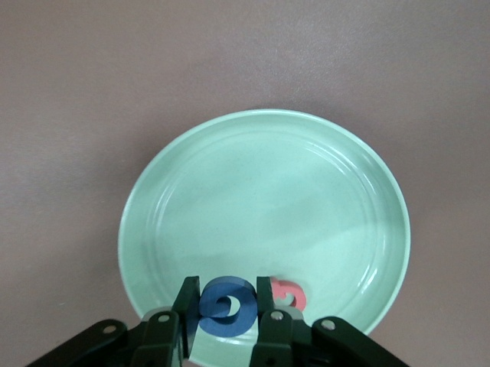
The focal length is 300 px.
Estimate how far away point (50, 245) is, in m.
0.224
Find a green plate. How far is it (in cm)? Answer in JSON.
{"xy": [274, 193], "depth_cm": 21.4}
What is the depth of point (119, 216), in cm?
22.0
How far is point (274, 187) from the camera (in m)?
0.213
